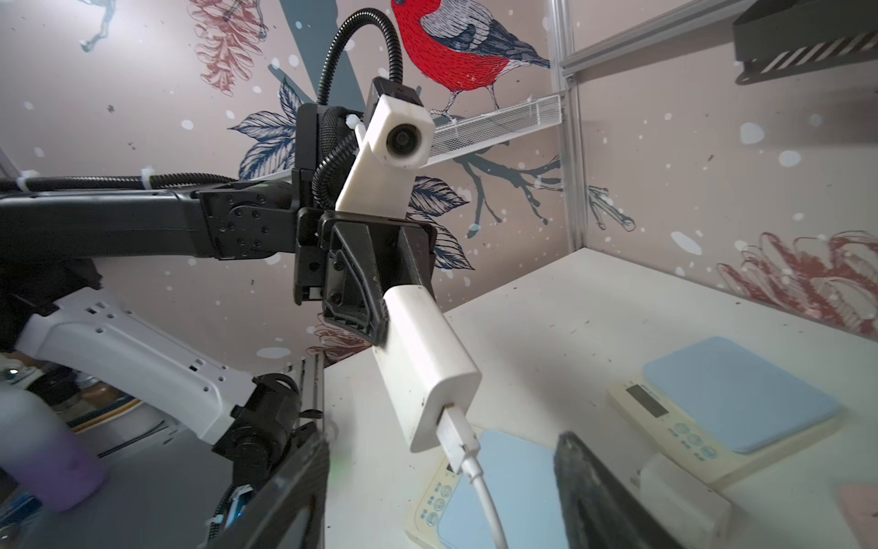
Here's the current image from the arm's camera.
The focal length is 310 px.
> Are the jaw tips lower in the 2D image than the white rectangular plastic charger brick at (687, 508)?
No.
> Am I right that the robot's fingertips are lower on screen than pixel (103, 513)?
No.
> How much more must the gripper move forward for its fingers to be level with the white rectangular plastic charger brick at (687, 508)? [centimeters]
Around 8.5 cm to go.
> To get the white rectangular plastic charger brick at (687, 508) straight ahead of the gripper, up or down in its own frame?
The gripper should go down.
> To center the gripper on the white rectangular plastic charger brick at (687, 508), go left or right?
Right, as far as I can tell.
